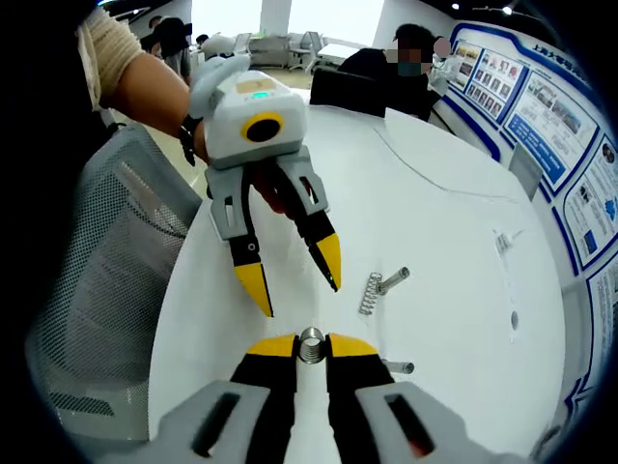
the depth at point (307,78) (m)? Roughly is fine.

2.7 m

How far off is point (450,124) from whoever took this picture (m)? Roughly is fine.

2.5 m

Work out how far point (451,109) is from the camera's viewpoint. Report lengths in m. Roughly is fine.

2.4 m

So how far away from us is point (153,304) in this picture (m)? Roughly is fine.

0.2 m

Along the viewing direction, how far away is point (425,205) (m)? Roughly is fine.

0.3 m

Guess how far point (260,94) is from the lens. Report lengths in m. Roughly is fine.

0.1 m

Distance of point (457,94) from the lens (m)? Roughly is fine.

2.2 m

